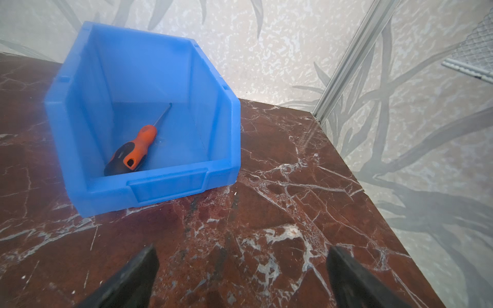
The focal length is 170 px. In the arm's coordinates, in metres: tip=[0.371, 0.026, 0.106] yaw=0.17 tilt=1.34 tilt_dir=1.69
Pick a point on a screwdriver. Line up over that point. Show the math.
Screwdriver: pixel (134, 149)
Spot straight below the gripper: (215, 301)
Gap right in the picture ≈ -0.117 m
Gap up in the picture ≈ 0.124 m
Picture right, in the arm's axes = (cos(yaw), sin(yaw)) = (cos(0.17), sin(0.17)) = (0.986, 0.169)
Picture up, in the arm's axes = (-sin(yaw), cos(yaw)) = (-0.169, 0.986)
Move = gap right × picture right + gap up × picture up = -0.117 × (0.986, 0.169) + 0.124 × (-0.169, 0.986) = (-0.136, 0.102) m
Goal = tip + move = (0.371, 0.026) + (-0.136, 0.102) = (0.235, 0.128) m
Length of the move = √((-0.136)² + 0.102²) = 0.170 m
Lined up to begin with (within 0.02 m)? 0.170 ≥ 0.02, so no
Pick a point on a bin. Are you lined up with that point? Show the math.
Bin: pixel (171, 184)
Spot straight below the gripper: (215, 301)
Gap right in the picture ≈ -0.060 m
Gap up in the picture ≈ 0.077 m
Picture right, in the arm's axes = (cos(yaw), sin(yaw)) = (cos(0.17), sin(0.17)) = (0.986, 0.169)
Picture up, in the arm's axes = (-sin(yaw), cos(yaw)) = (-0.169, 0.986)
Move = gap right × picture right + gap up × picture up = -0.060 × (0.986, 0.169) + 0.077 × (-0.169, 0.986) = (-0.072, 0.066) m
Goal = tip + move = (0.371, 0.026) + (-0.072, 0.066) = (0.299, 0.092) m
Length of the move = √((-0.072)² + 0.066²) = 0.098 m
Lined up (within 0.02 m)? 0.098 ≥ 0.02, so no
